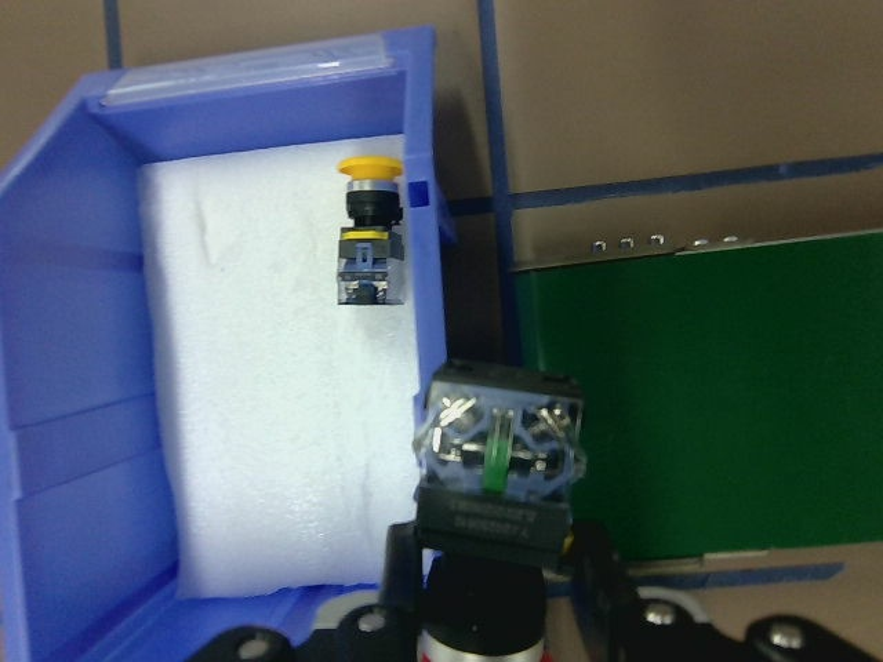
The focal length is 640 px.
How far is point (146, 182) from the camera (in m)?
0.379
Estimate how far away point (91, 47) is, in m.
0.407
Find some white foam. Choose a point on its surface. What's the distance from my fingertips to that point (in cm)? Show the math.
Where the fingertips would meet: at (494, 562), depth ≈ 16.0 cm
White foam: at (286, 386), depth ≈ 37.2 cm
Ahead = object depth - fingertip depth = 37.2 - 16.0 = 21.2 cm
Right of the fingertips ≈ -10.5 cm
Down from the fingertips ≈ -2.6 cm
Total distance = sqrt(ahead^2 + right^2 + down^2) = sqrt(21.2^2 + (-10.5)^2 + (-2.6)^2) = 23.8 cm
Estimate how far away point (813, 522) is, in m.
0.309
